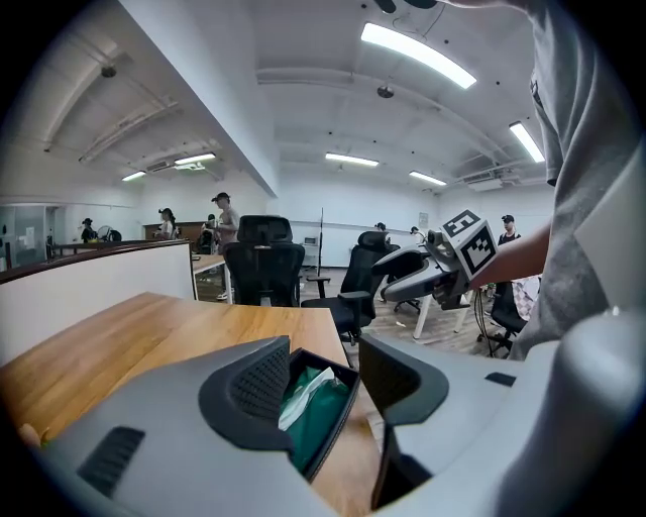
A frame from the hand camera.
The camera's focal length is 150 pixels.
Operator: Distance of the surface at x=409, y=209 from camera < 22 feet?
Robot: Yes
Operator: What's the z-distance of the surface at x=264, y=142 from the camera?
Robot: About 7.9 feet
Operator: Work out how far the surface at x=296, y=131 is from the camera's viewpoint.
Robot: About 9.5 feet
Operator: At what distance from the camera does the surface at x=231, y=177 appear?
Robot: About 13.3 feet
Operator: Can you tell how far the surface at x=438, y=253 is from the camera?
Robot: About 0.7 feet
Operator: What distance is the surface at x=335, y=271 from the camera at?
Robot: About 15.2 feet
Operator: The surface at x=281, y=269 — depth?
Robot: About 3.2 feet
